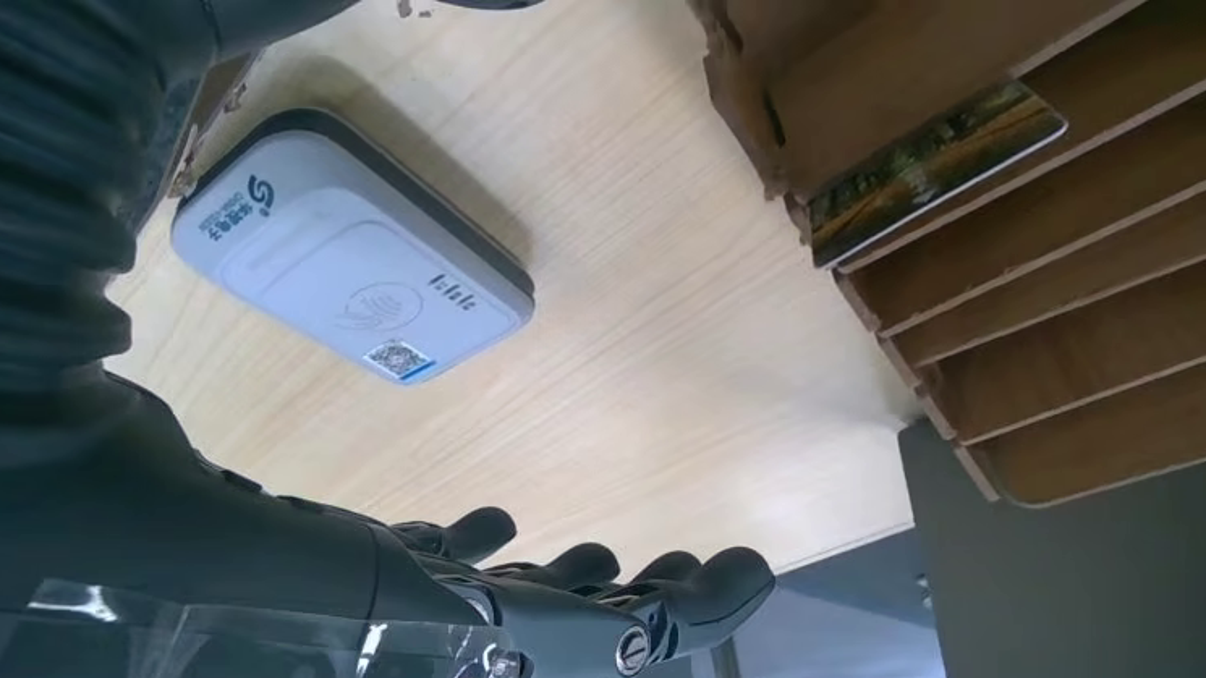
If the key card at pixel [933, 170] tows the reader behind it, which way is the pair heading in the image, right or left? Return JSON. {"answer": "right"}
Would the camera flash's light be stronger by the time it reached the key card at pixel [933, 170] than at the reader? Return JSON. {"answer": "yes"}
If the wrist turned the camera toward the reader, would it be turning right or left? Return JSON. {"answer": "left"}
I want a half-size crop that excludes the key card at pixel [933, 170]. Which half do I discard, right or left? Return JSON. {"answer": "right"}
